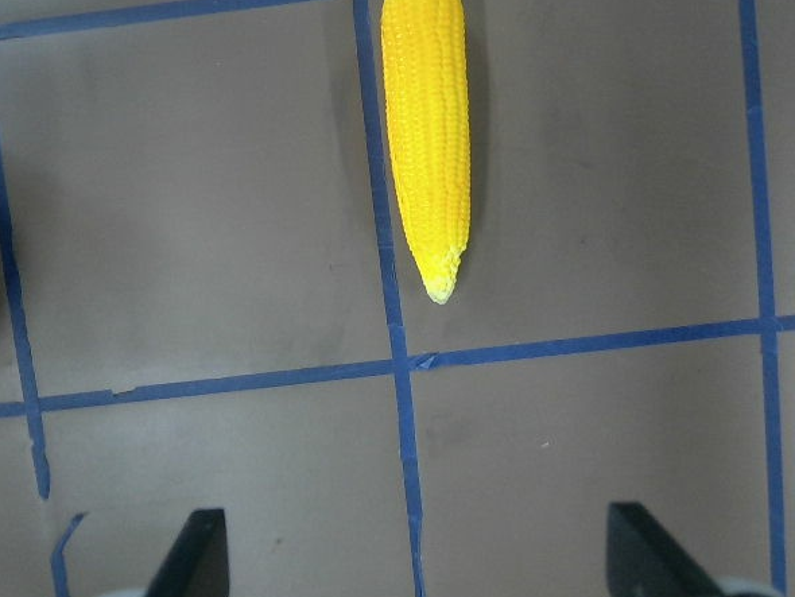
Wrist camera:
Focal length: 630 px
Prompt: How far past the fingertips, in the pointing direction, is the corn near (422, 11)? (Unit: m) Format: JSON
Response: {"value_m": 0.200}

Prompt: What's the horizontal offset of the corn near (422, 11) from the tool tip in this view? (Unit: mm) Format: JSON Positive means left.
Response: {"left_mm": -16}

